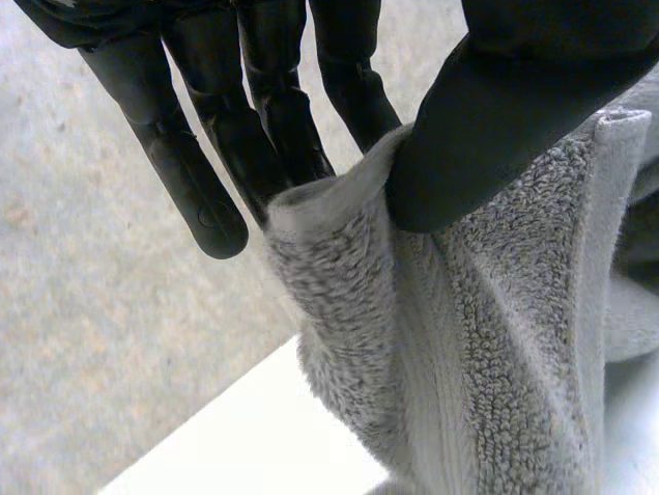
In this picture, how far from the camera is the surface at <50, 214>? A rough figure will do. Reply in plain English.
Looking through the camera, the surface at <50, 214> is about 595 millimetres away.

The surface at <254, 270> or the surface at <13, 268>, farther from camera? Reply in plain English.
As for the surface at <254, 270> and the surface at <13, 268>, the farther away is the surface at <254, 270>.

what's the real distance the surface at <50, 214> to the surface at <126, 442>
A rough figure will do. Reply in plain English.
Going straight from the surface at <50, 214> to the surface at <126, 442> covers 371 millimetres.

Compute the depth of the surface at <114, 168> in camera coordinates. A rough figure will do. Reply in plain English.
In this image, the depth of the surface at <114, 168> is roughly 633 millimetres.

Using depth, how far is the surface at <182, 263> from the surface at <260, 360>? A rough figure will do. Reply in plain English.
The vector from the surface at <182, 263> to the surface at <260, 360> has a length of 221 millimetres.

